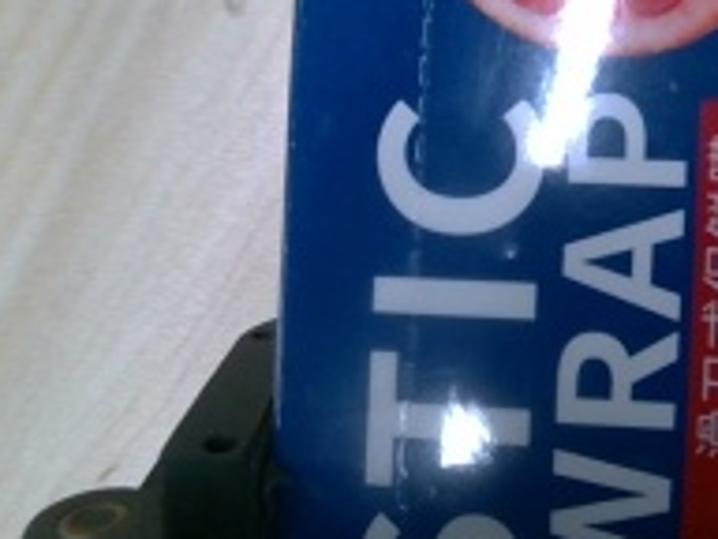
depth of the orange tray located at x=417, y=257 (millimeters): Can't see any orange tray.
the plastic wrap box located at x=547, y=335/the surface at x=282, y=31 closer to camera: plastic wrap box located at x=547, y=335
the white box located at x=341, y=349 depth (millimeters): Not in the image.
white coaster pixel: Not in the image.
